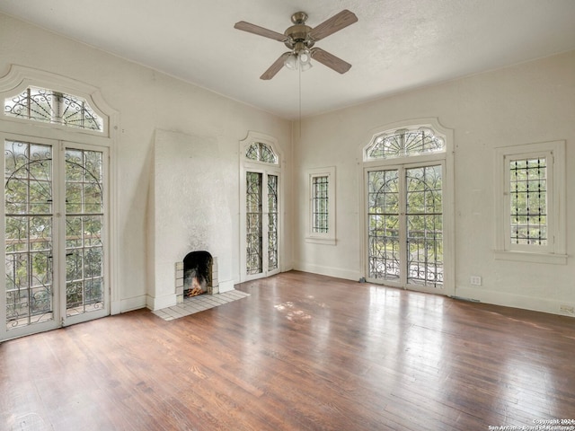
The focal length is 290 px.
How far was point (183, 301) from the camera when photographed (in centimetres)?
430

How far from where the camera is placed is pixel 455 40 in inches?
132

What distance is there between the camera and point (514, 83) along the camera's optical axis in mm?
3969

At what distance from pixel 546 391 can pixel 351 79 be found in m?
4.19

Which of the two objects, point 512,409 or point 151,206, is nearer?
point 512,409

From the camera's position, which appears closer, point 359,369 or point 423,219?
point 359,369

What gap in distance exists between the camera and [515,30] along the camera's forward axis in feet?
10.4

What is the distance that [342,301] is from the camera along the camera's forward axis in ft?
14.2

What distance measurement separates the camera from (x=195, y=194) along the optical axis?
4.35 m

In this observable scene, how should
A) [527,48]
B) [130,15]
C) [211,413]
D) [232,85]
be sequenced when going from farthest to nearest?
[232,85] > [527,48] > [130,15] > [211,413]

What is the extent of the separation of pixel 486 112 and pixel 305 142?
10.7 feet

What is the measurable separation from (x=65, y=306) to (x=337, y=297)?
3.58m

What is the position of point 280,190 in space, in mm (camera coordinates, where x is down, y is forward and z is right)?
(-529, 6145, -144)

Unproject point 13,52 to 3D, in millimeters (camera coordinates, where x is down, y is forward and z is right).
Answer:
(-1713, 3014, -2873)

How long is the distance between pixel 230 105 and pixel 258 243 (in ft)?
8.69

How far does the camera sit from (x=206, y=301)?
4348 mm

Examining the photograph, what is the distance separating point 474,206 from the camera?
14.1 ft

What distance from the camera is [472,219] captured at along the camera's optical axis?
4324 millimetres

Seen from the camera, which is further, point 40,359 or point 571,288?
point 571,288

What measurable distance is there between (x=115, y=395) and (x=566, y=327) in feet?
15.3

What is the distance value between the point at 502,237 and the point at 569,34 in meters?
2.51

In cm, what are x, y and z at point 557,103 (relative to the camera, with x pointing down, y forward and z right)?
(-144, 370, 348)

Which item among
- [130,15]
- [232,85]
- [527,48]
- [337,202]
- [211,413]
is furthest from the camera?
[337,202]
